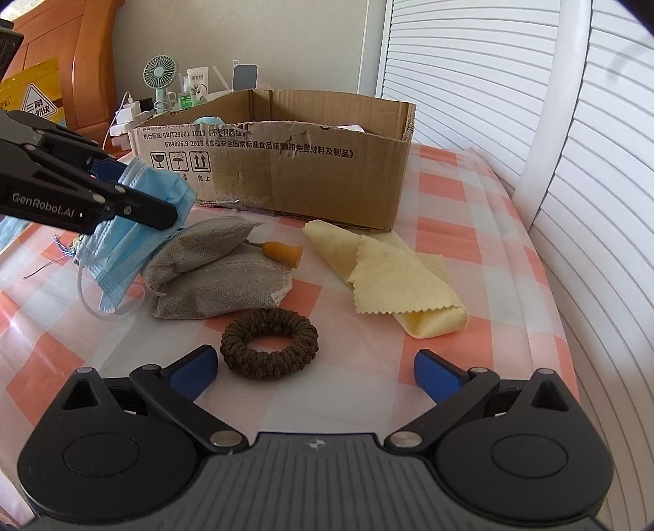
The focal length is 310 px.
(1) If a fog effect that thickens with distance were added to this image, which of the fan or the brown scrunchie would stay more clearly visible?
Solution: the brown scrunchie
(2) Would it be false to say the brown scrunchie is to the left of the blue face mask from the camera's view?
Solution: yes
(3) If a laser dot intended for the brown scrunchie fell on the fan, would the dot be off to the left or right of where it should be?
Solution: left
(4) What sign is the fan's horizontal offset from centre if leftward counts as positive, positive or negative?
Solution: positive
(5) Which is safer from a crop that removes the top part of the photo, the fan or the blue face mask?
Solution: the blue face mask
